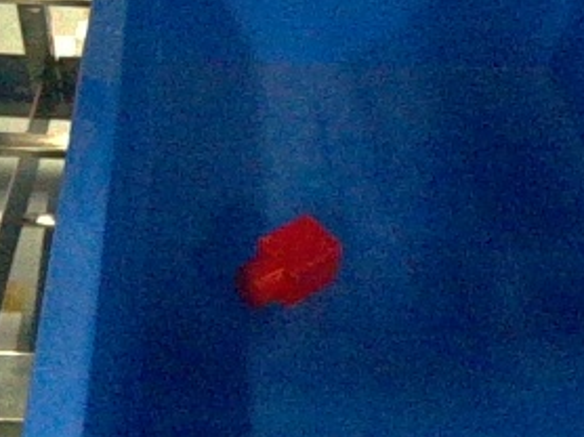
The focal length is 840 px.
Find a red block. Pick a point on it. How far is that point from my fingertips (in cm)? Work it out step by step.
Where the fingertips would meet: at (308, 372), depth ≈ 10.1 cm
Red block: at (293, 257), depth ≈ 46.7 cm
Ahead = object depth - fingertip depth = 46.7 - 10.1 = 36.6 cm
Right of the fingertips ≈ 2.4 cm
Down from the fingertips ≈ 1.9 cm
Total distance = √(ahead² + right² + down²) = √(36.6² + 2.4² + 1.9²) = 36.7 cm
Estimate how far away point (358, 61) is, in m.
0.66
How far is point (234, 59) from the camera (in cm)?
65.2
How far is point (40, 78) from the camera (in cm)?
125.0
